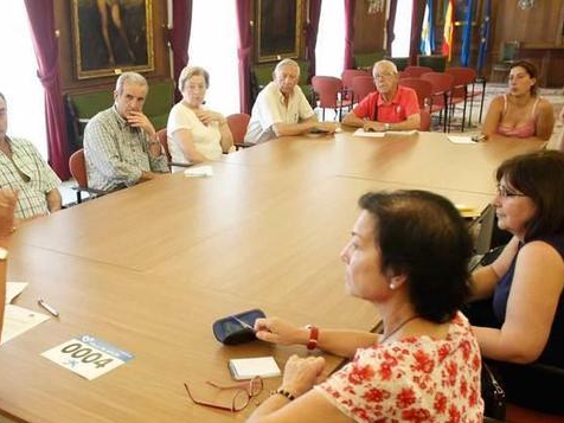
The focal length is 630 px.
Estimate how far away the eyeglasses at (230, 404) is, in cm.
141.8
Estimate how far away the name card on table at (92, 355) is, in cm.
161.1
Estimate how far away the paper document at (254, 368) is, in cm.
151.5
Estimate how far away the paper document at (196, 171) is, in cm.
367.2
